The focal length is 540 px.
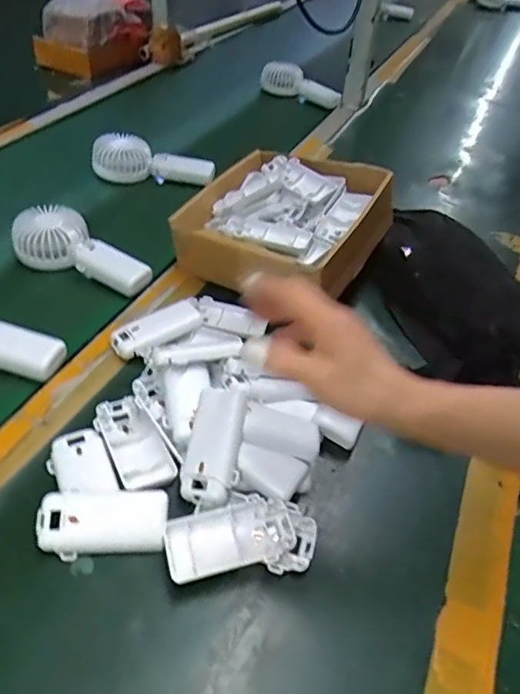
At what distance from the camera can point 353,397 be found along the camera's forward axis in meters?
0.329

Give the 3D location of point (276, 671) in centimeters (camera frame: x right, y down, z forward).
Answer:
(1.1, 21.9, 36.6)

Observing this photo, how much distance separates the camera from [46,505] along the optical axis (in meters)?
0.407

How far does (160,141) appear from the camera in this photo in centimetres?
158.1

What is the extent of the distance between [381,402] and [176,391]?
0.735ft

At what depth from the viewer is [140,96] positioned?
56.38 inches

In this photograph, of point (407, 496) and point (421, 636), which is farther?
point (407, 496)

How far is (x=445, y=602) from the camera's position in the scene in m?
0.408

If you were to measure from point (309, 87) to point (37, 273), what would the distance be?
84.3 centimetres

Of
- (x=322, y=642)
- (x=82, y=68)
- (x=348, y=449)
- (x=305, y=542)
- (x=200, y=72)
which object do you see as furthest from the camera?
(x=200, y=72)

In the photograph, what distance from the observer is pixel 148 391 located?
0.515 m

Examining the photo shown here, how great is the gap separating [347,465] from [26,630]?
276mm

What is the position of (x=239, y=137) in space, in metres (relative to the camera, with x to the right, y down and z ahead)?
(-0.055, -0.567, 1.467)

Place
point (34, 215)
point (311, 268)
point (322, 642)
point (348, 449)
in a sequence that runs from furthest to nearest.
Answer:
point (34, 215), point (311, 268), point (348, 449), point (322, 642)

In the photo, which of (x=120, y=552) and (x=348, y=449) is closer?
(x=120, y=552)

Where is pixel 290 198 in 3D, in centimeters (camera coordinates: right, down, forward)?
(3.8, -18.4, 67.4)

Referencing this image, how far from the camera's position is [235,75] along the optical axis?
1.322m

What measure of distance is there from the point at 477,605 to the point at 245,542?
17.9cm

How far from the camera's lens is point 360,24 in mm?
1036

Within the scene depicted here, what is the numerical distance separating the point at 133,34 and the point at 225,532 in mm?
1249

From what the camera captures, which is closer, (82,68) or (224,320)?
(224,320)

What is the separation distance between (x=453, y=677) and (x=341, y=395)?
217mm

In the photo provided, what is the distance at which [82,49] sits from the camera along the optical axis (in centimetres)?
121.2
